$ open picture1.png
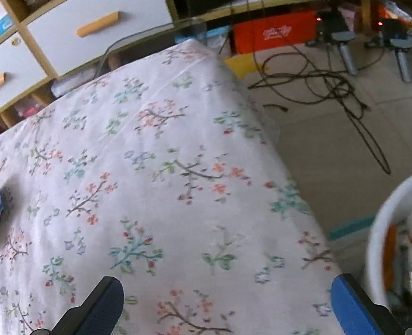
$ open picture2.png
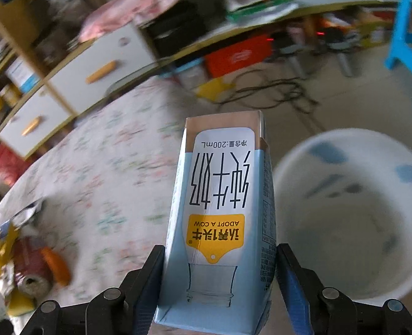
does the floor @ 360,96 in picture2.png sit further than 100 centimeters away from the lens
no
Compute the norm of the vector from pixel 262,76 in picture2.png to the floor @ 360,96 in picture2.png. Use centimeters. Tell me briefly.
It comes to 37 centimeters.
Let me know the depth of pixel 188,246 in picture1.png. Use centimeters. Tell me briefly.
About 18 centimeters.
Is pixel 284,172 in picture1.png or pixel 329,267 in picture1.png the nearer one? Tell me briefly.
Pixel 329,267 in picture1.png is nearer.
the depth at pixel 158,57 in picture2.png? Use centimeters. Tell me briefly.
Roughly 64 centimeters.
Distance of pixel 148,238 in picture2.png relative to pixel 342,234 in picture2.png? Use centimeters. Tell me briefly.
About 27 centimeters.
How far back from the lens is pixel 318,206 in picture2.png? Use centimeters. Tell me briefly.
Close to 29 centimeters.
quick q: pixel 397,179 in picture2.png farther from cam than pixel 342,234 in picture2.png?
no
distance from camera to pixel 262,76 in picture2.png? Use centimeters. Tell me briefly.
Close to 75 centimeters.
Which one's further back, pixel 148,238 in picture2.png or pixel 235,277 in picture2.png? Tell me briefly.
Pixel 148,238 in picture2.png.
